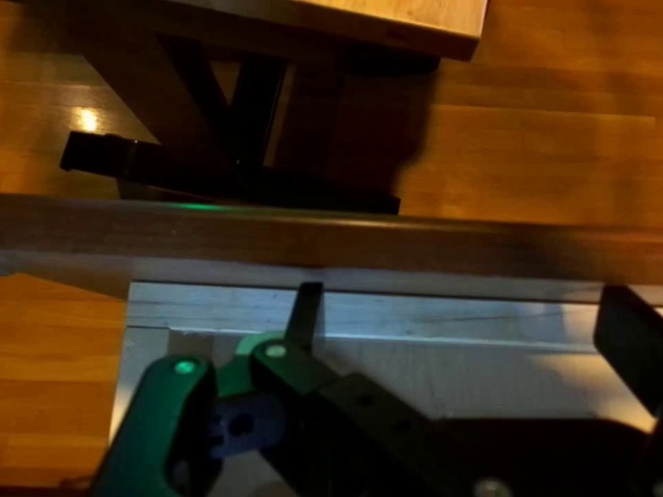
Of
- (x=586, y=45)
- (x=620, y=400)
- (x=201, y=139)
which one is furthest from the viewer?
(x=586, y=45)

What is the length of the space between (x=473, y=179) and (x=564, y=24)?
438 mm

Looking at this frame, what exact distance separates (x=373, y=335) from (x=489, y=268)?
0.06m

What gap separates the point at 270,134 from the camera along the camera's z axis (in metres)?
1.09

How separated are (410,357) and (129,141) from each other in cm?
91.8

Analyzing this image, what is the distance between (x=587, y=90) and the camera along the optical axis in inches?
43.33

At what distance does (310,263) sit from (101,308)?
0.99m

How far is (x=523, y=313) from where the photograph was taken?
0.584 ft

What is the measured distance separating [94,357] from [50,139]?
0.46 meters

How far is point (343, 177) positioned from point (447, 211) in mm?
231

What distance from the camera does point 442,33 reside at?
1.060ft

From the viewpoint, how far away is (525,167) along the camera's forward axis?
106.8 centimetres

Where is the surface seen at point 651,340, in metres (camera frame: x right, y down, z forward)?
(0.083, 0.024, 0.126)

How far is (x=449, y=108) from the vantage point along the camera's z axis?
1.10 meters

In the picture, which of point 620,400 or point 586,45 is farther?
point 586,45

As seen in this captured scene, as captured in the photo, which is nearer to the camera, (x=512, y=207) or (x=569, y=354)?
(x=569, y=354)

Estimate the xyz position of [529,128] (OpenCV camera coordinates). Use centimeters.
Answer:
(43.3, -26.4, 108.5)

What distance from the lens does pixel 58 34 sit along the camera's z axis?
1135mm

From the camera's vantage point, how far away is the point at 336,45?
382mm

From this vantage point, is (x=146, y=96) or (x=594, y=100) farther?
(x=594, y=100)

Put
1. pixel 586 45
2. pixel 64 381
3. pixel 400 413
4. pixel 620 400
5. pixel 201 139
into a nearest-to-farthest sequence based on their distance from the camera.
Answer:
pixel 400 413, pixel 620 400, pixel 201 139, pixel 64 381, pixel 586 45

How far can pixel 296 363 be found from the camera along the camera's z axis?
111 millimetres

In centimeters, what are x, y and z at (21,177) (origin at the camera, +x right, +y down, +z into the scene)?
(-62.9, -14.4, 107.5)
